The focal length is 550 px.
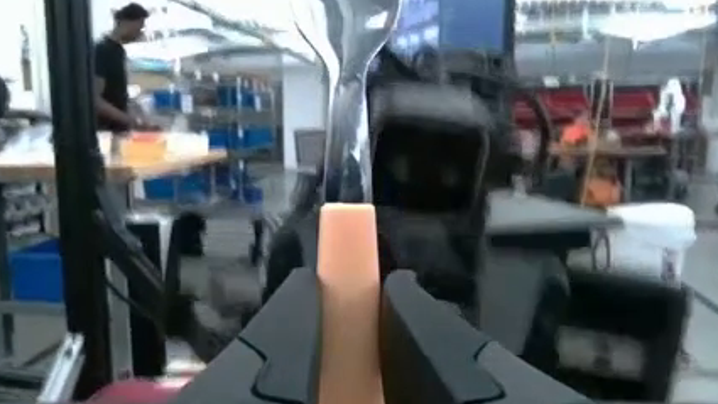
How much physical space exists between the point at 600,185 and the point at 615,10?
153.4 cm

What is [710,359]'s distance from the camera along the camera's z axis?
2.77 m

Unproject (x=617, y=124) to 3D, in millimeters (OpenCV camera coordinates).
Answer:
(2289, -695, 5171)

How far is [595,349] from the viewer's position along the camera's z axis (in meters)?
0.21

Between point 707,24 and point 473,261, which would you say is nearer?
point 473,261

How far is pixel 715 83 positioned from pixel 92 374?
568.5 cm

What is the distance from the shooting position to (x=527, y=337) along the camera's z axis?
0.18 metres

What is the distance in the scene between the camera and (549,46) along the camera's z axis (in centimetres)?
500.1

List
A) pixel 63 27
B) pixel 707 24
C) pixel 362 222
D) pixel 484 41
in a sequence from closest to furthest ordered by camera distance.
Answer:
1. pixel 362 222
2. pixel 63 27
3. pixel 484 41
4. pixel 707 24

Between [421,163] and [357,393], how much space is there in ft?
0.42

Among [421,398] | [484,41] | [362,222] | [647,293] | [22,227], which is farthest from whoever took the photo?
[22,227]

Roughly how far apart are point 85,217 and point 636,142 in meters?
5.45

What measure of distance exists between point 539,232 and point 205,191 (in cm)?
349.3

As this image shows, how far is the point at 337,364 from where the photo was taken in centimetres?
9.7

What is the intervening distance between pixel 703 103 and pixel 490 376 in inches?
231.12

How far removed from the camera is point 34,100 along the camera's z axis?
3.76 m

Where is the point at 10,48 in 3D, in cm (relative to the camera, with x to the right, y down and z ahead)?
(-276.6, -122.7, 404.2)

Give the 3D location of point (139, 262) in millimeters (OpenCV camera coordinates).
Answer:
(-217, 60, 520)

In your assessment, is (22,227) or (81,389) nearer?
(81,389)

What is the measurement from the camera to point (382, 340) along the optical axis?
0.10m

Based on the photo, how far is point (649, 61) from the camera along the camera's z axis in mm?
5071

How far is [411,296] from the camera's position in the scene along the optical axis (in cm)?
9.2

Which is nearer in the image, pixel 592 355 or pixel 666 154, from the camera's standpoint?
pixel 592 355
